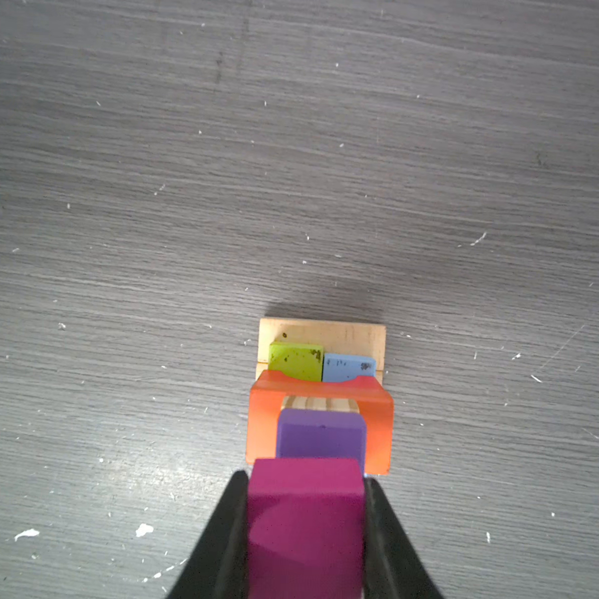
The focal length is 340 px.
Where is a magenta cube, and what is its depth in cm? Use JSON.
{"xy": [304, 493], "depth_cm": 7.9}
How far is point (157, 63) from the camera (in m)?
0.210
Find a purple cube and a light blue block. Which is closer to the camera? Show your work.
Purple cube: pixel (314, 433), depth ≈ 10.5 cm
Light blue block: pixel (341, 367), depth ≈ 18.0 cm
Compare the depths: 10.5 < 18.0
Closer: purple cube
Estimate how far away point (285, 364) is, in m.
0.180
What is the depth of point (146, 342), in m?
0.213
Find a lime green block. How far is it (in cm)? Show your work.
Position in the image: (294, 358)
Edge pixels: (269, 360), (322, 363)
Size in pixels = √((322 − 269)² + (363 − 360)²) = 53 px
Actual size ≈ 2.9 cm
Depth = focal length × actual size / size in pixels = 340 × 2.9 / 53 = 18.6 cm
